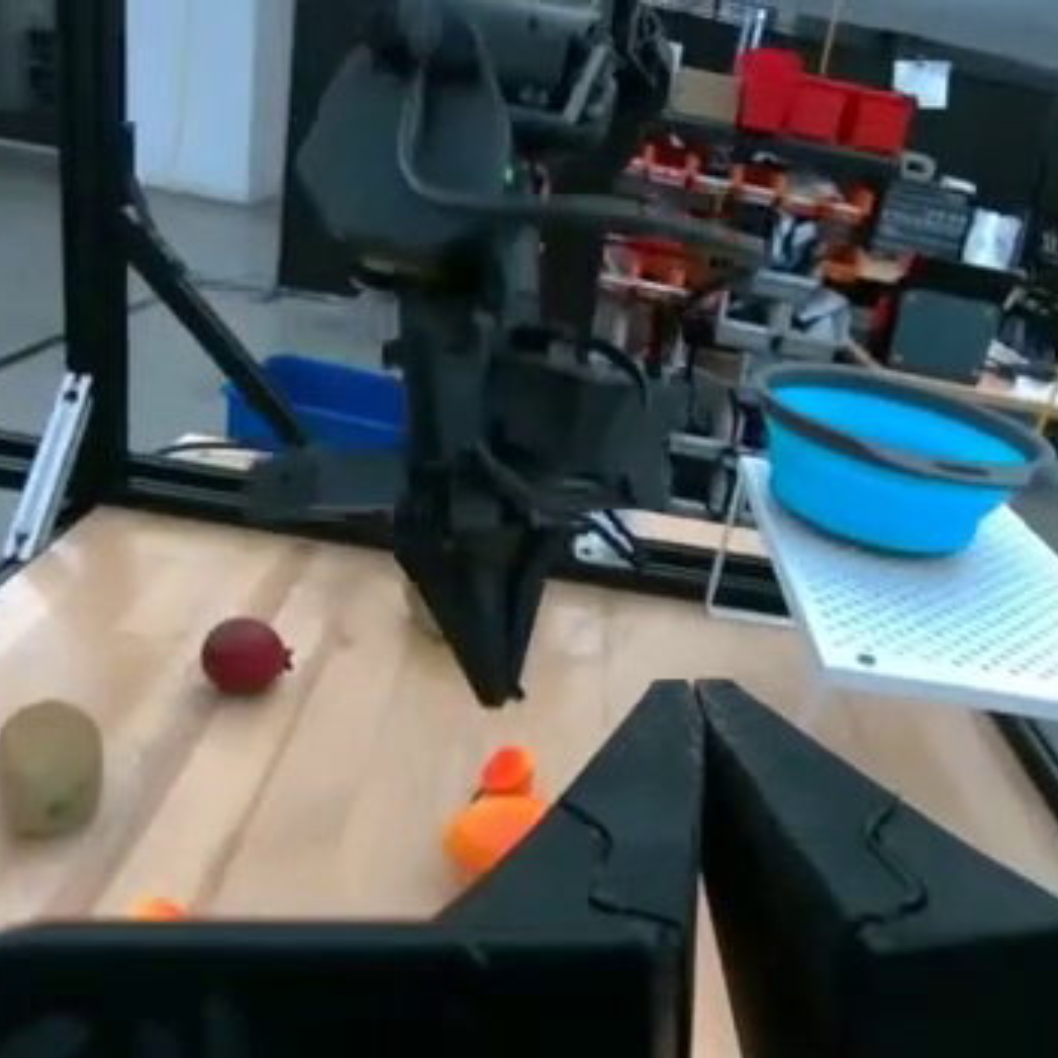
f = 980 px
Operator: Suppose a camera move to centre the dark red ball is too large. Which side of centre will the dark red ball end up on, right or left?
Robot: Right.
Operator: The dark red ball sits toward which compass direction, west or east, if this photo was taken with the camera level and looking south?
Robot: East.
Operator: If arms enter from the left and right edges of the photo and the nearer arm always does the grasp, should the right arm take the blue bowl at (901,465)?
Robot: Yes.
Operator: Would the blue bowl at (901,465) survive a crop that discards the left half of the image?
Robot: Yes.
